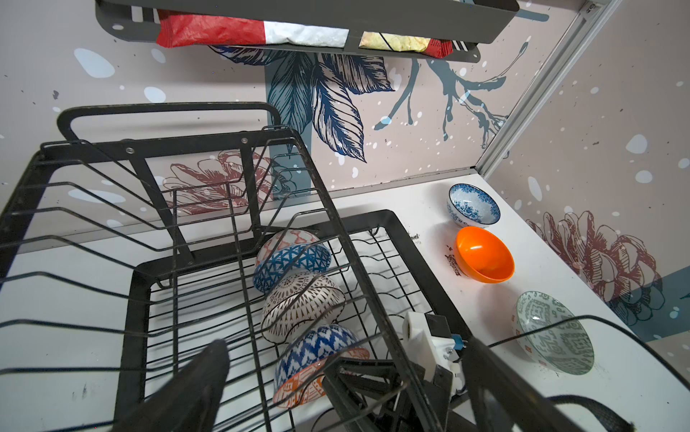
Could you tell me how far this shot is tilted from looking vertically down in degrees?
42
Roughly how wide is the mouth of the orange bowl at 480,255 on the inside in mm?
100
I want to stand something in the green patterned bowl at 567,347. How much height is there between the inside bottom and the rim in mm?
45
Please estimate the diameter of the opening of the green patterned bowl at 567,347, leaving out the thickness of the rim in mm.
108
